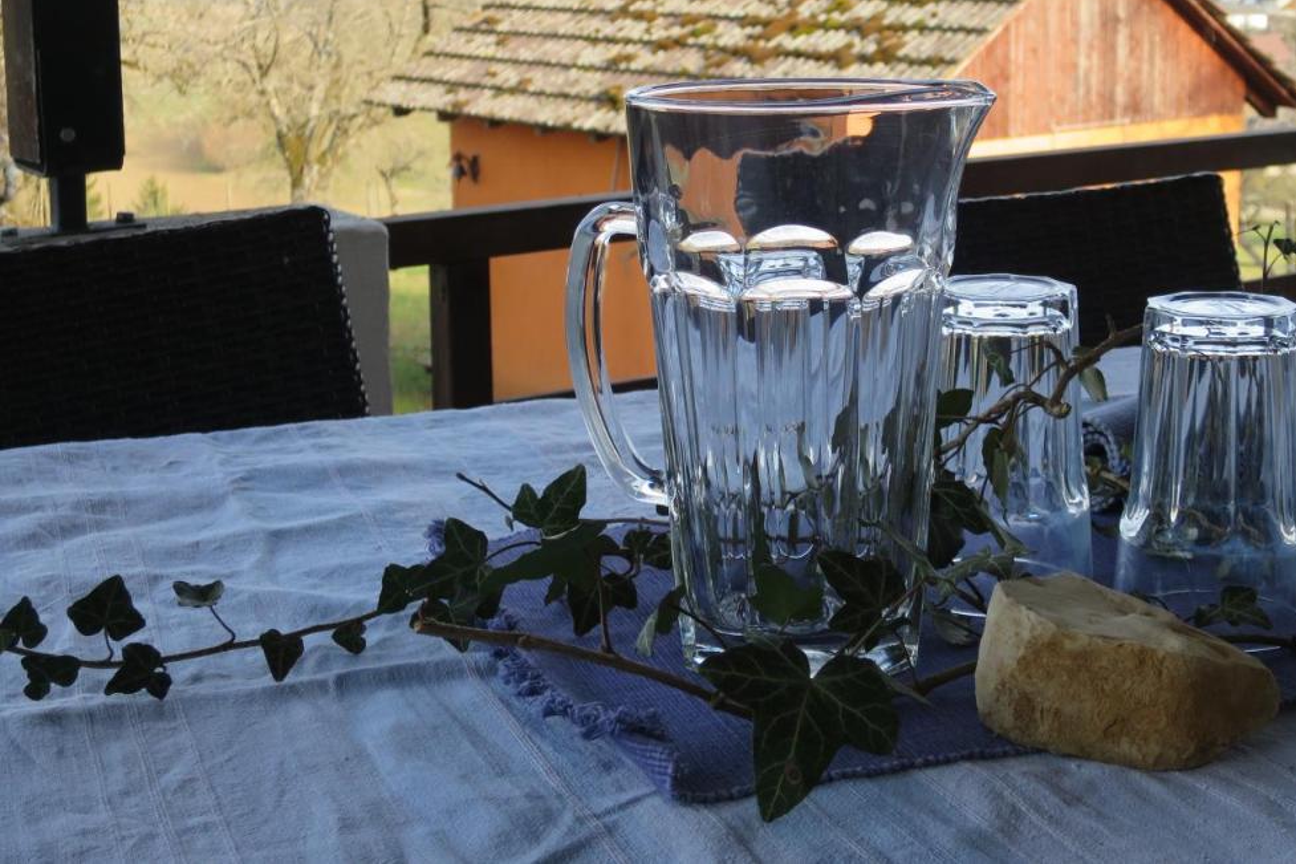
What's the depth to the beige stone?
roughly 0.982 metres
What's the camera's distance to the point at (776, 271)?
roughly 0.999 metres
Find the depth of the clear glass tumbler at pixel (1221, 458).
roughly 1.055 metres
